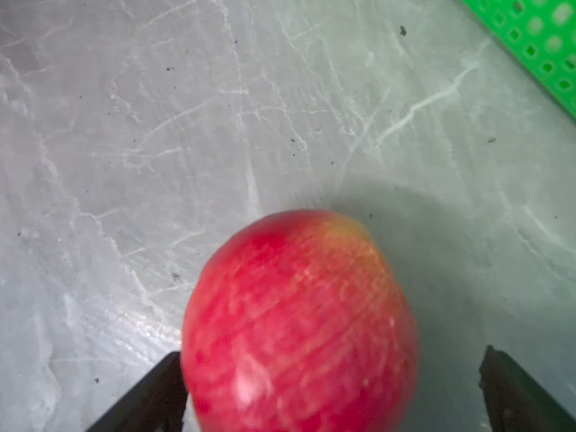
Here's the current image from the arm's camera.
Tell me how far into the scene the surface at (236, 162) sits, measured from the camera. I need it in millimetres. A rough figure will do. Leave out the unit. 139
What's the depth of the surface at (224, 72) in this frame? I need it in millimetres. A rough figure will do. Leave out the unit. 143
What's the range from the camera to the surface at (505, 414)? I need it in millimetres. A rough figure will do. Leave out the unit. 84
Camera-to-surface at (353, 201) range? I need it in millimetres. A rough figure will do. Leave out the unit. 128
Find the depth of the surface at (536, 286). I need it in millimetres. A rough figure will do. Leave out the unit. 112
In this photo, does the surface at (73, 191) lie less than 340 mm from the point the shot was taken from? Yes
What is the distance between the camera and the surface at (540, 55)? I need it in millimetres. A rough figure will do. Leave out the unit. 96
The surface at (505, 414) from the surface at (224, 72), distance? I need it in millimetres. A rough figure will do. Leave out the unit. 142
